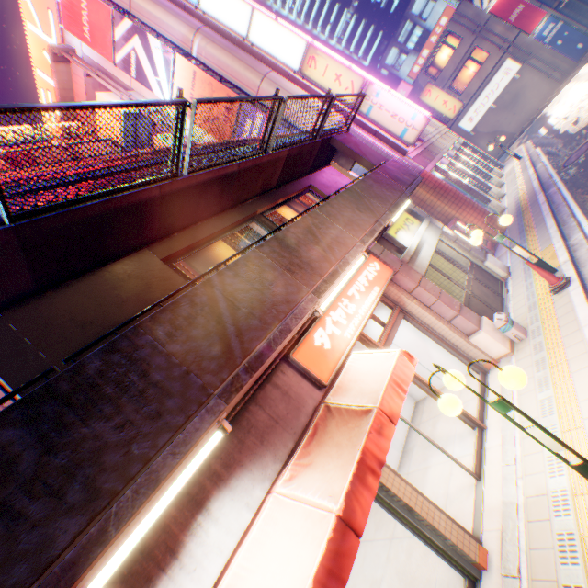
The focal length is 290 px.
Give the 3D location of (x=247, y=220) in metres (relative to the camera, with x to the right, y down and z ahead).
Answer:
(-1.14, -1.81, 7.20)

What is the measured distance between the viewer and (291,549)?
2.84 meters

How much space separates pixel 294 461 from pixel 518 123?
127 feet

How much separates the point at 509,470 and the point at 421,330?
11.0 ft

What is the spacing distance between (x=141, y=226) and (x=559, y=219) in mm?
12486

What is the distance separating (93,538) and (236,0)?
21000 millimetres

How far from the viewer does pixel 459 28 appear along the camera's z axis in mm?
27844

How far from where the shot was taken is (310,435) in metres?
3.91

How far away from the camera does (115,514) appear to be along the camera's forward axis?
2047 millimetres

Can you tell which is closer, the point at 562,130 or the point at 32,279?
the point at 32,279

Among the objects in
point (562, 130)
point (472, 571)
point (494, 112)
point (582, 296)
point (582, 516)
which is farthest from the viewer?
point (494, 112)

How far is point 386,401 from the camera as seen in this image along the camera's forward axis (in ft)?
12.8

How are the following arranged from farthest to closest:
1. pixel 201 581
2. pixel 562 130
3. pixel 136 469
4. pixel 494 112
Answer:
pixel 494 112
pixel 562 130
pixel 201 581
pixel 136 469

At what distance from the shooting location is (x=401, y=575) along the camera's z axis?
17.6ft

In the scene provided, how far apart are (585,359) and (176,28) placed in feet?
70.3

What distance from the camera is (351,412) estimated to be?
13.0ft

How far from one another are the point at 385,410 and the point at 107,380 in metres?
3.15

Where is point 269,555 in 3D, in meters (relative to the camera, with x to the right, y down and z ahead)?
(-0.24, 2.55, 2.87)

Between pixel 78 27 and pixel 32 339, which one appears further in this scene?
pixel 78 27

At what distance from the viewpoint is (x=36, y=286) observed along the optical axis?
3986 millimetres

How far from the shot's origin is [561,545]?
11.8 ft

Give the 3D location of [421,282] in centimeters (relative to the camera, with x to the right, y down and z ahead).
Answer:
(320, -29, 739)

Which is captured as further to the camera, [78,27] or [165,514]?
[78,27]
